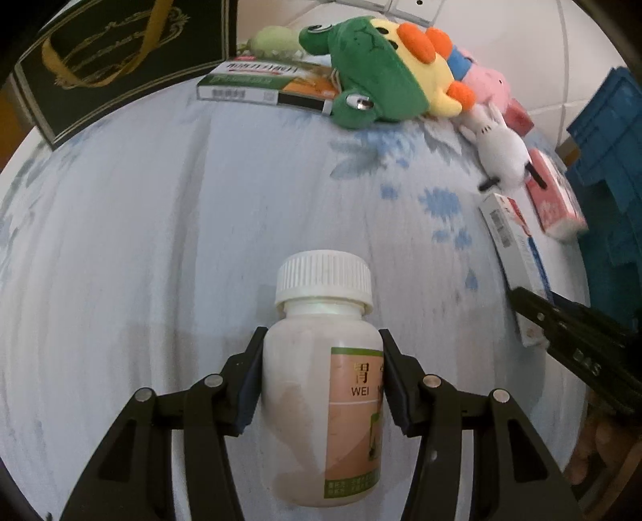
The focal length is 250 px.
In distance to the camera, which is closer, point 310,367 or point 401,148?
point 310,367

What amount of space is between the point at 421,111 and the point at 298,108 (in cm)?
11.6

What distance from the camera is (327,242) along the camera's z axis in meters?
0.150

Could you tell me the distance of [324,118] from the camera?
194mm

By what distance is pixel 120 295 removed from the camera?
0.114 m

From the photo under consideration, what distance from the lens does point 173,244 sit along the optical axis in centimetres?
13.1

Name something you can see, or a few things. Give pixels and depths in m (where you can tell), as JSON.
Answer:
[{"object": "black gift box", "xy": [100, 60]}, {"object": "white pill bottle", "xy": [321, 401], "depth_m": 0.075}, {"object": "blue crate", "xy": [606, 168]}, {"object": "green medicine box", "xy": [265, 80], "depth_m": 0.180}]

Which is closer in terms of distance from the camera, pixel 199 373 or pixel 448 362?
pixel 199 373

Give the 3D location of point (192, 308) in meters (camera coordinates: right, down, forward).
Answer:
(-0.070, 0.021, 0.122)

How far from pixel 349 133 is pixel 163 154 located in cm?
15.8

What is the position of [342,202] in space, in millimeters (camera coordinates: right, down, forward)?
(14, -46, 162)

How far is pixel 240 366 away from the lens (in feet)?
0.273

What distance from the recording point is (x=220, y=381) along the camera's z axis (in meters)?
0.072

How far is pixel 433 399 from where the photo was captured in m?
0.064

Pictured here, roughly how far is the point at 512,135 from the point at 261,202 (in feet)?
0.871

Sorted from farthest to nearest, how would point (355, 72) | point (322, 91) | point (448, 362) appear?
1. point (322, 91)
2. point (355, 72)
3. point (448, 362)

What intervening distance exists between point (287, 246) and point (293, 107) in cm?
14.7

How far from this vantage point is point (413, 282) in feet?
0.495
